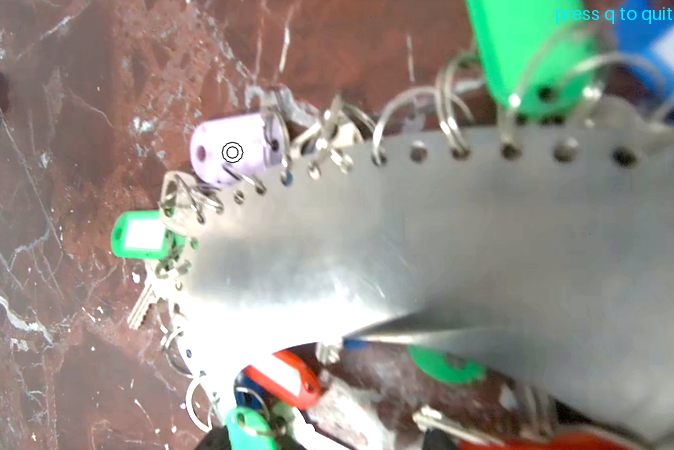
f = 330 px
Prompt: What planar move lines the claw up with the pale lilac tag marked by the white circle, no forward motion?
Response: 32 millimeters left, 63 millimeters up.

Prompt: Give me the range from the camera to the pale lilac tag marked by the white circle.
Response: 125 millimeters.

